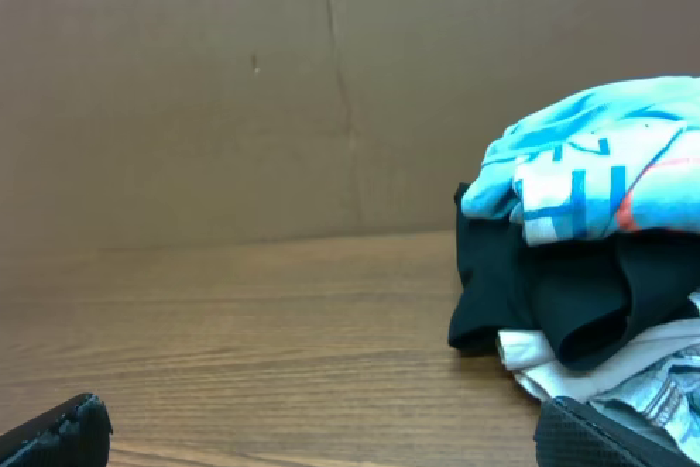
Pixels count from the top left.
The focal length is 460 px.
Query: What's the depth to the fabric at (590,291) (mm)? Number only.
Result: 279
Query: You're trying to reach the fabric at (590,291). Move left or right?
Result: right
